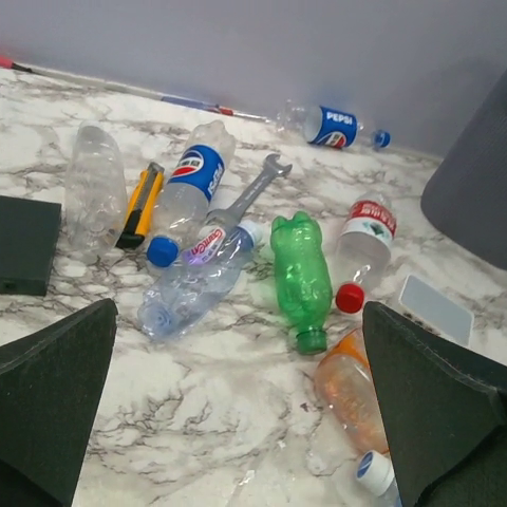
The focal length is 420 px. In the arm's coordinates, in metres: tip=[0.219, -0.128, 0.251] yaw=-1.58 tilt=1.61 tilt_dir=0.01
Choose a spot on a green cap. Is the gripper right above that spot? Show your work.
Green cap: pixel (312, 342)
Going straight down, the gripper lands at: (146, 482)
Error right in the picture: about 0.141 m
Error up in the picture: about 0.137 m
Picture right, in the arm's axes = (cos(yaw), sin(yaw)) = (cos(-1.58), sin(-1.58)) = (-0.009, -1.000)
Picture up, in the arm's axes = (-sin(yaw), cos(yaw)) = (1.000, -0.009)
Move = error right * picture right + error up * picture up = 0.141 * (-0.009, -1.000) + 0.137 * (1.000, -0.009) = (0.136, -0.142) m
Target = tip + move = (0.219, -0.128) + (0.136, -0.142) = (0.355, -0.270) m
Distance to move = sqrt(0.136^2 + (-0.142)^2) = 0.197 m
Lined up (within 0.02 m)? 0.197 >= 0.02, so no
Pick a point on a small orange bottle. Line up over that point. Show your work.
Small orange bottle: pixel (342, 379)
Going straight down, the gripper lands at: (146, 482)
Error right in the picture: about 0.158 m
Error up in the picture: about 0.089 m
Picture right, in the arm's axes = (cos(yaw), sin(yaw)) = (cos(-1.58), sin(-1.58)) = (-0.009, -1.000)
Picture up, in the arm's axes = (-sin(yaw), cos(yaw)) = (1.000, -0.009)
Move = error right * picture right + error up * picture up = 0.158 * (-0.009, -1.000) + 0.089 * (1.000, -0.009) = (0.088, -0.159) m
Target = tip + move = (0.219, -0.128) + (0.088, -0.159) = (0.307, -0.287) m
Distance to move = sqrt(0.088^2 + (-0.159)^2) = 0.182 m
Lined up before moving (within 0.02 m)? 0.182 >= 0.02, so no
